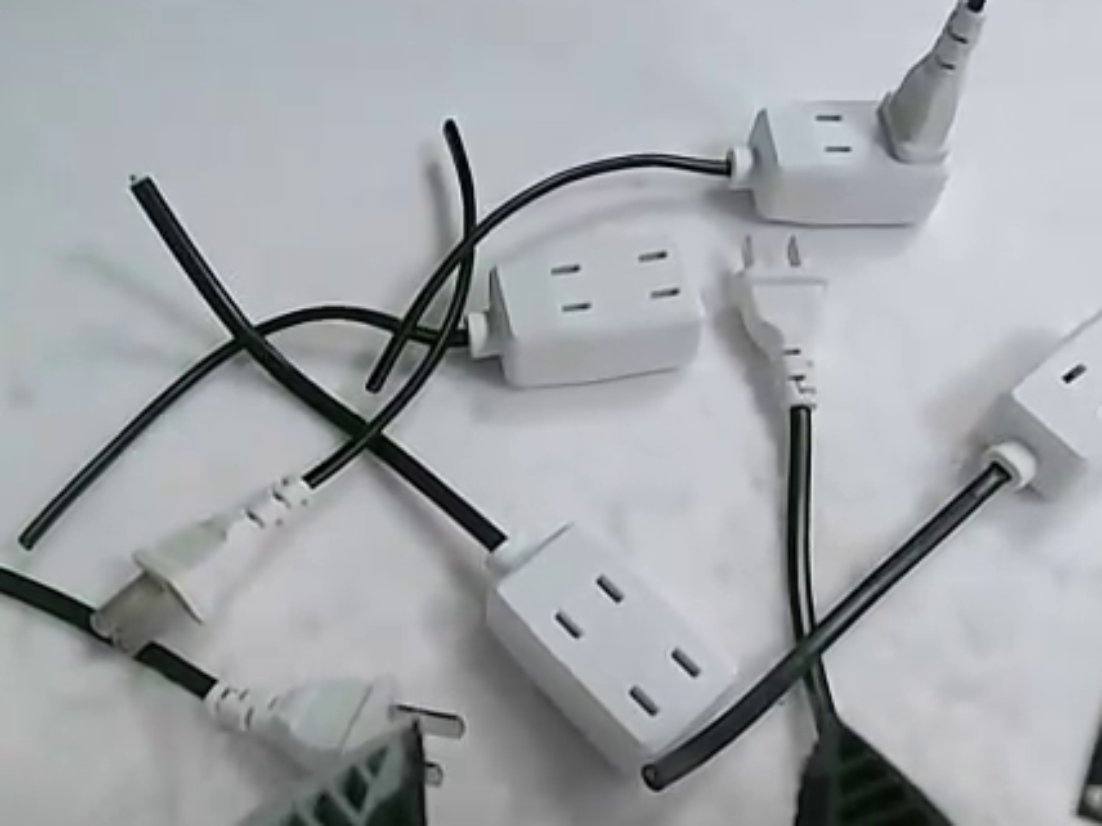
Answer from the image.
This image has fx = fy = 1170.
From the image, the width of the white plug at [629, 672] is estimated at 1.1 inches.
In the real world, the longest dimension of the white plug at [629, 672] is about 1.9 inches.
